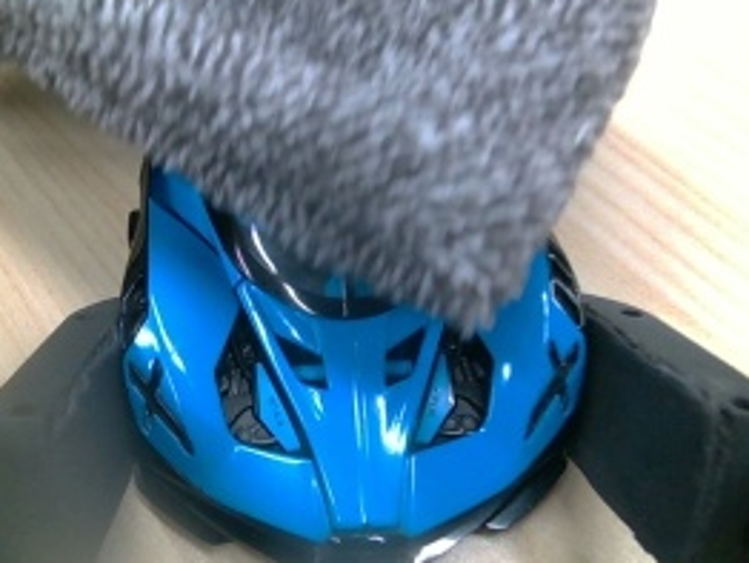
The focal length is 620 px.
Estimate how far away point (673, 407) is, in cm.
6.7
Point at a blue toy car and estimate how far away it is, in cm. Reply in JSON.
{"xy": [350, 430], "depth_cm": 7.3}
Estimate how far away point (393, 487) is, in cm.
7.2
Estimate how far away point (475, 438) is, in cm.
7.4
